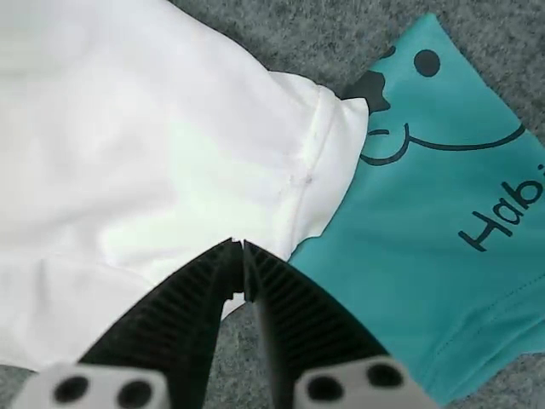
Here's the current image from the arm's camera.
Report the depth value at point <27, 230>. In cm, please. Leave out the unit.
19

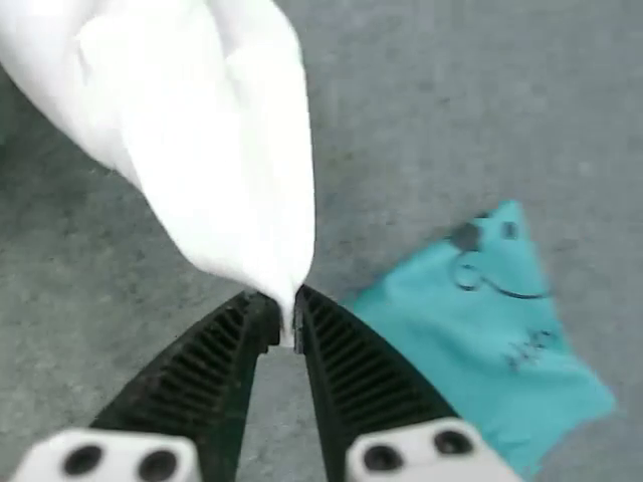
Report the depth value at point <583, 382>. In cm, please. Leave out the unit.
29

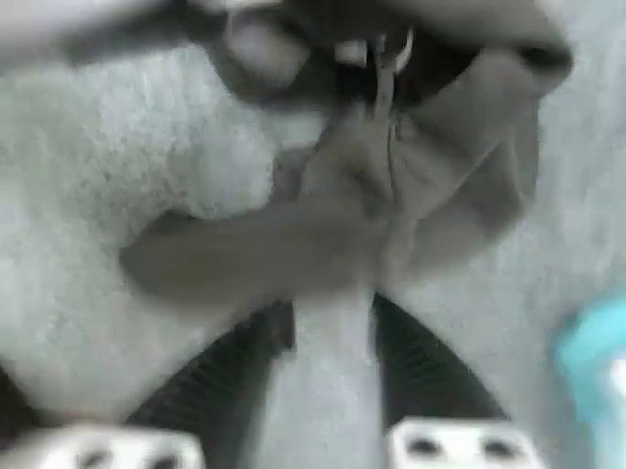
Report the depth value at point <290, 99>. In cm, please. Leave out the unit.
17

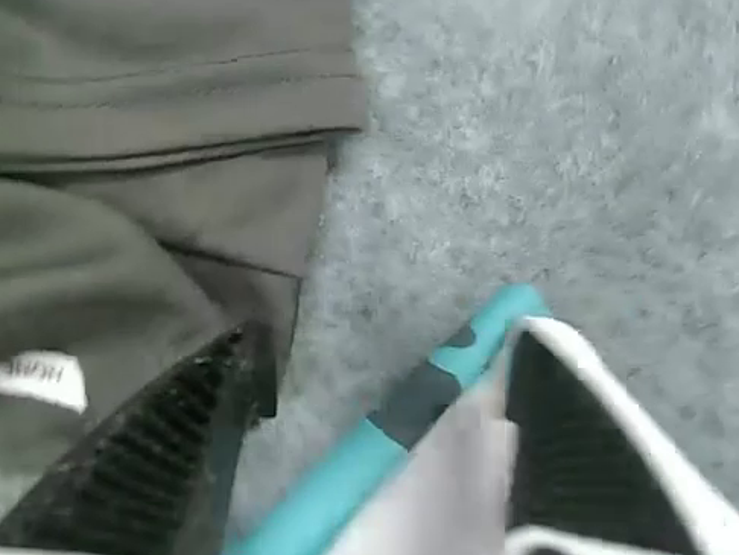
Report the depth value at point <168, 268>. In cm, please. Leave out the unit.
14

